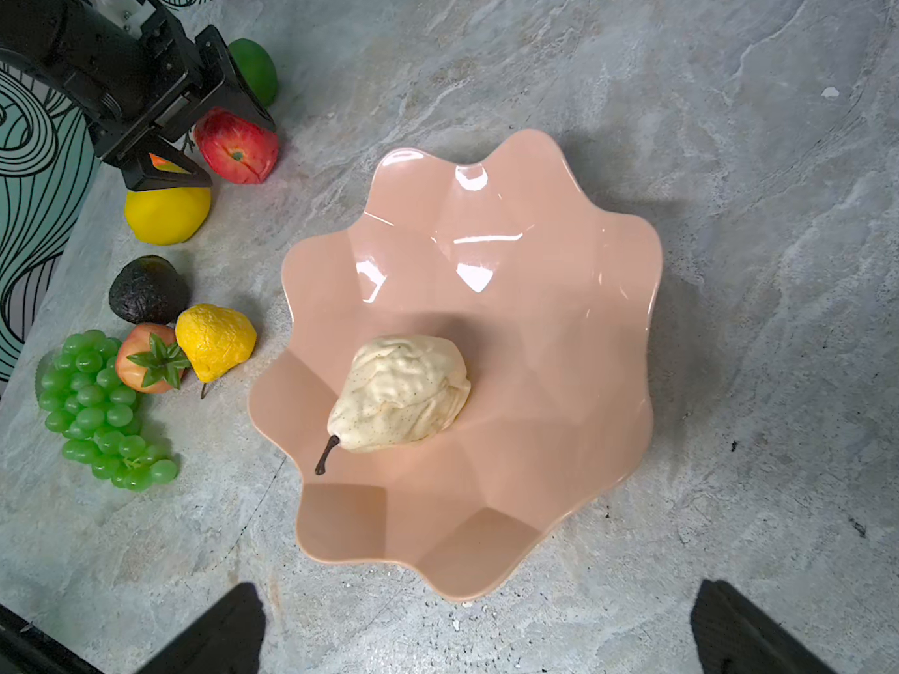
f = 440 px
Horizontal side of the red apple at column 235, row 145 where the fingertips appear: right
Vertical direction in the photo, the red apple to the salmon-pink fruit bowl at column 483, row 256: down.
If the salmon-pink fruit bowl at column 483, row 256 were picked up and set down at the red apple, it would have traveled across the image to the left.
